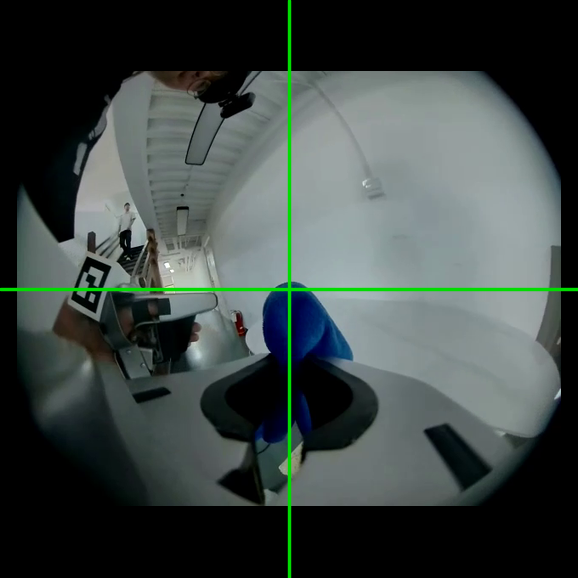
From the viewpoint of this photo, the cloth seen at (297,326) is 98mm away.
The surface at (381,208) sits 464mm from the camera.
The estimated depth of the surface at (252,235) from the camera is 1263mm.
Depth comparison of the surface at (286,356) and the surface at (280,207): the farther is the surface at (280,207).
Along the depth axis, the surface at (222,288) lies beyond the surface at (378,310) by 1970mm.
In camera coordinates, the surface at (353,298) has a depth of 689mm.
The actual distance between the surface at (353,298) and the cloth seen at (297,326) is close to 686mm.
